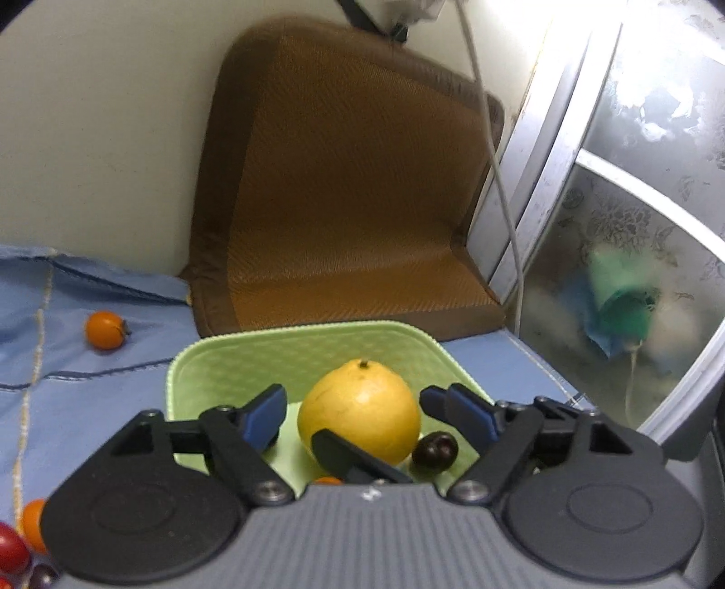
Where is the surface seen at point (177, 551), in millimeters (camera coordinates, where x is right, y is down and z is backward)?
(-32, 40, -38)

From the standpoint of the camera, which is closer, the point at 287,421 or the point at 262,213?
the point at 287,421

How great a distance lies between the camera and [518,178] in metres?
0.432

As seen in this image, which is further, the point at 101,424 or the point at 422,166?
the point at 422,166

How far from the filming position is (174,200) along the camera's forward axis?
0.254m

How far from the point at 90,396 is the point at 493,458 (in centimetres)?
23.4

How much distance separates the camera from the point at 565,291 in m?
0.453

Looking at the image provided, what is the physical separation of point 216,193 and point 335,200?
118 mm

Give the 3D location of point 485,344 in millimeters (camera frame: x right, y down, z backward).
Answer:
(125, 35, -353)

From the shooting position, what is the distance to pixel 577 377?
0.452 metres

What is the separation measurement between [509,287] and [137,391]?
1.688ft

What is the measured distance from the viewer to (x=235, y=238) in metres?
0.295

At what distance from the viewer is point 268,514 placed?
0.053 m

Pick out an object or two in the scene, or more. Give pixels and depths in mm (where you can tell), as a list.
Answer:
- light green tray (218, 376): 175 mm
- large yellow citrus fruit (359, 409): 155 mm
- white cable (501, 189)
- blue cloth (89, 407): 155 mm
- frosted window (635, 203)
- dark cherry (436, 448): 182 mm

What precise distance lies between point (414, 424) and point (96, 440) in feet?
0.616

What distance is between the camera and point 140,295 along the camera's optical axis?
0.252 meters

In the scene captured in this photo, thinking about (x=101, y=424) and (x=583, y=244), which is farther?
(x=583, y=244)

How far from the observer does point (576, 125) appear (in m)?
0.371
